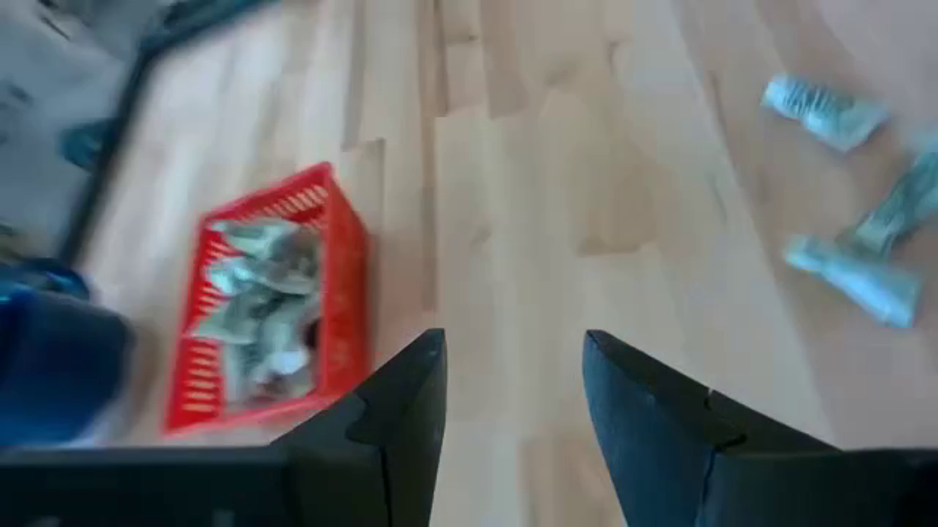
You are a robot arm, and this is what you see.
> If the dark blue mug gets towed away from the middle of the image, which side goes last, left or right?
Right
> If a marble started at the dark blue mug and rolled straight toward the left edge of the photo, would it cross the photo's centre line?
No
